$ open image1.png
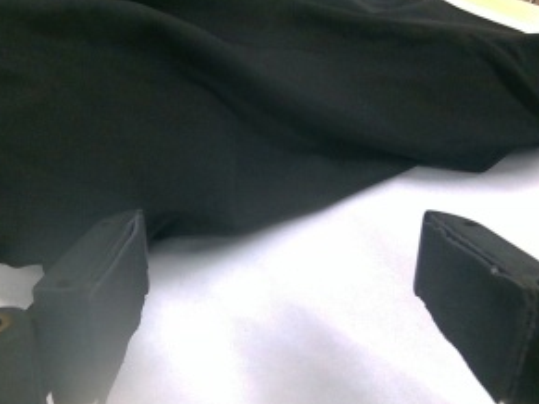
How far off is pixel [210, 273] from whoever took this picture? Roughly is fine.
14 cm
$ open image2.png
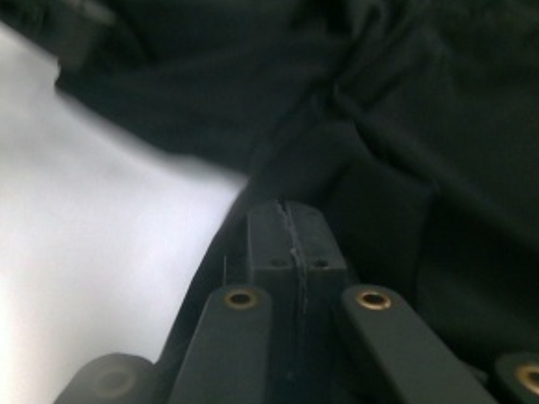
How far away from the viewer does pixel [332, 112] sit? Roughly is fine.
18 cm
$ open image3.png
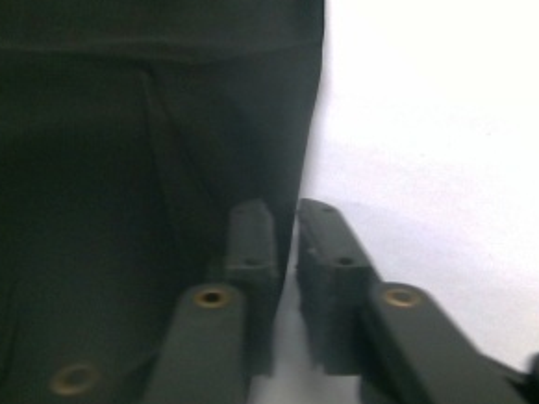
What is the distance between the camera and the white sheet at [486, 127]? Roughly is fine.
13 cm
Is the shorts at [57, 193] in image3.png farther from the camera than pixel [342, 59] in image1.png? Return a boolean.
false
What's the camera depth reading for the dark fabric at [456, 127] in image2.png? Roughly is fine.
18 cm
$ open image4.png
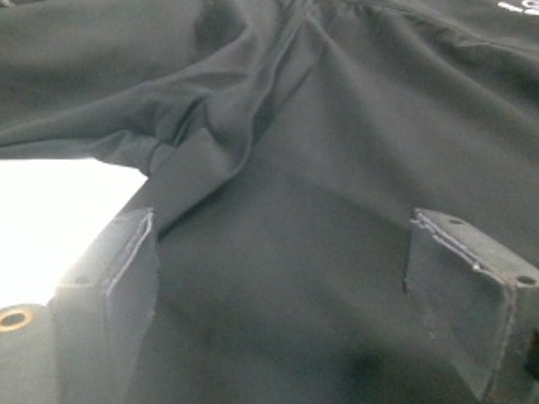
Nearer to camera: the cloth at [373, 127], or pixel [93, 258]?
pixel [93, 258]
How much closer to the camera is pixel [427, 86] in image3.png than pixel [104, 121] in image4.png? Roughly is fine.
5 cm
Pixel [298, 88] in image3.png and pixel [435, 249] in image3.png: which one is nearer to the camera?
pixel [435, 249] in image3.png
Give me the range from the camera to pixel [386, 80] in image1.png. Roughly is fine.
20 cm
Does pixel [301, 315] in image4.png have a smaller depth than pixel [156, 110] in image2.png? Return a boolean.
true
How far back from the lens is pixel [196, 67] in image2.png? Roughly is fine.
17 cm
